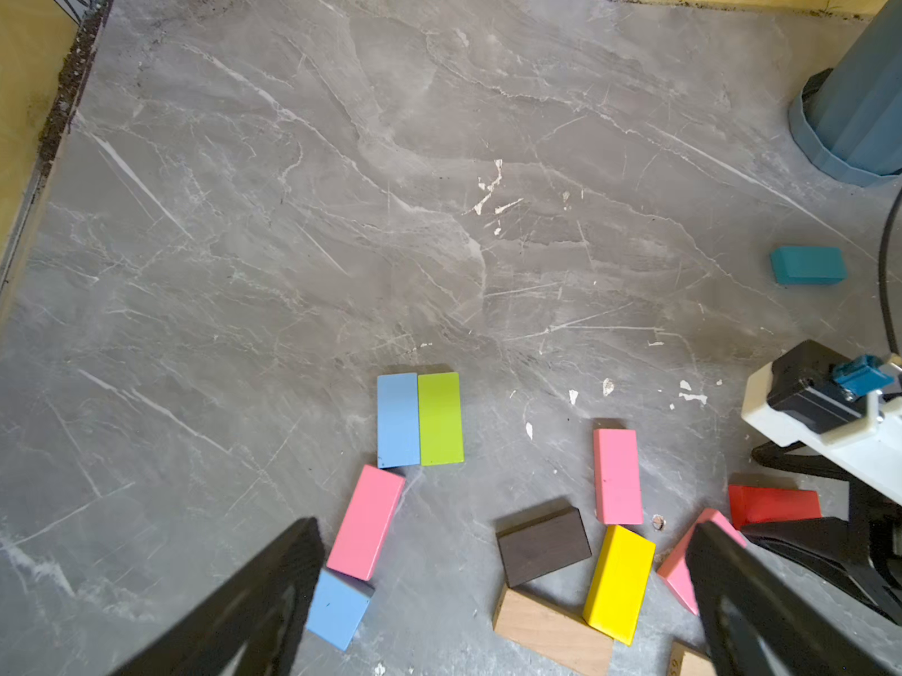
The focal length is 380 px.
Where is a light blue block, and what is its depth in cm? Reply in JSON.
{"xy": [399, 390], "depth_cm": 27.4}
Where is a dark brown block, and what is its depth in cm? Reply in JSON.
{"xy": [542, 545], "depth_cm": 25.5}
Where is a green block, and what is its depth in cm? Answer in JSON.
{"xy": [440, 386], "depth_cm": 27.8}
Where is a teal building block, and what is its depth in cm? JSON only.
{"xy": [801, 263], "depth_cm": 34.2}
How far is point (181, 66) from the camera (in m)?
0.354
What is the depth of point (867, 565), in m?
0.187
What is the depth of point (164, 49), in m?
0.357
